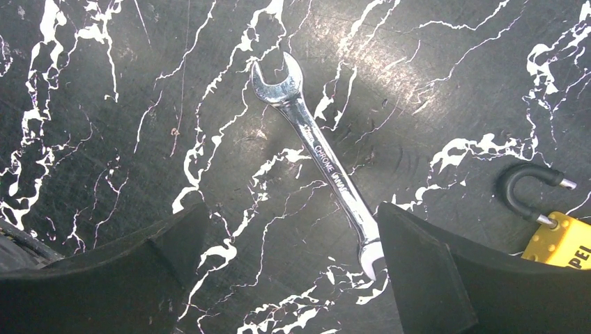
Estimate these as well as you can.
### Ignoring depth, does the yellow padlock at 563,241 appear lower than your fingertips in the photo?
Yes.

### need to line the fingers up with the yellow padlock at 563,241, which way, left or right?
Right.

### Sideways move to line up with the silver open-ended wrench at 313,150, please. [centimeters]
Right: 2.1 cm.

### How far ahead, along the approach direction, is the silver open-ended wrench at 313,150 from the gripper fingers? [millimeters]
63 mm.

